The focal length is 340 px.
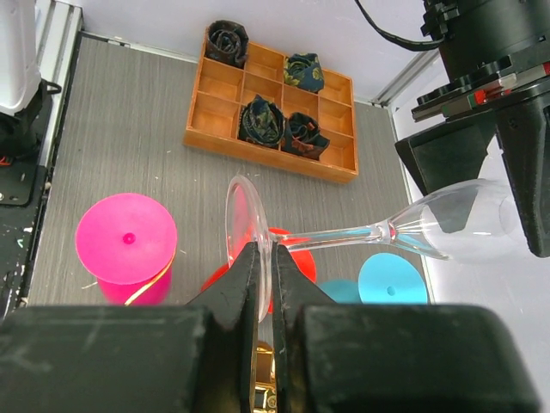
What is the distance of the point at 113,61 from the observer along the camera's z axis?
0.625m

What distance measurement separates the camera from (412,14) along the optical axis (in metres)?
0.677

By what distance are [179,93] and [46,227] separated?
33.6 centimetres

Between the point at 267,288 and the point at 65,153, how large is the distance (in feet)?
1.718

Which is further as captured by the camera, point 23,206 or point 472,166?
point 23,206

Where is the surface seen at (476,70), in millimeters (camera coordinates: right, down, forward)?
(115, -78, 187)

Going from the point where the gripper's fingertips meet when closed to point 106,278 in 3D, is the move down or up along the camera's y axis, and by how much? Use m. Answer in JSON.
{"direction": "down", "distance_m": 0.033}

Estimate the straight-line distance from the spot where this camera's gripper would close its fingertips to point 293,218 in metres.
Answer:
0.494

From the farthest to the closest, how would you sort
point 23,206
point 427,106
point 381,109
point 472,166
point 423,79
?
point 381,109 > point 423,79 > point 23,206 > point 472,166 > point 427,106

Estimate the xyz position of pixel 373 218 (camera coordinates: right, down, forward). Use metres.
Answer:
(0.219, 0.016, 0.716)

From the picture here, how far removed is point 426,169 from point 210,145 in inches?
17.37

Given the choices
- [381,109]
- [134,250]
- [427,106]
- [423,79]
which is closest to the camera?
[427,106]

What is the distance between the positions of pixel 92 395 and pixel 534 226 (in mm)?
206

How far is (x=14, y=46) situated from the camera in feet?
1.015

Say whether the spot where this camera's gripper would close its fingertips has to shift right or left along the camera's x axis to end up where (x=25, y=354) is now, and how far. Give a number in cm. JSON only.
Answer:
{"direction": "left", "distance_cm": 2.1}

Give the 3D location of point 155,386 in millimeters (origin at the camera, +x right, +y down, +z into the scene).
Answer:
(-11, 16, 31)

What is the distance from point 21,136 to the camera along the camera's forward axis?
0.427m

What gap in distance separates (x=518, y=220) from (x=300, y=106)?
60.3cm

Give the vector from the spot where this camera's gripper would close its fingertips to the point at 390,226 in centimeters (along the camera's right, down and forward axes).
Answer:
(6.8, -0.9, 3.6)

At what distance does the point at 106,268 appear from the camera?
0.254m

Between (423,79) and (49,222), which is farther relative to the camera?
(423,79)

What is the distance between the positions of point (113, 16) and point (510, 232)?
759 millimetres

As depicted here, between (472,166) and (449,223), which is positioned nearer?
(449,223)

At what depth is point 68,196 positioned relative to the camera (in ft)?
1.668

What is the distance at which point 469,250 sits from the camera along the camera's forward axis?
183mm

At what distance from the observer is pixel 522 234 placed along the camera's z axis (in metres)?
0.189

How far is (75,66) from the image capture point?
0.594 m
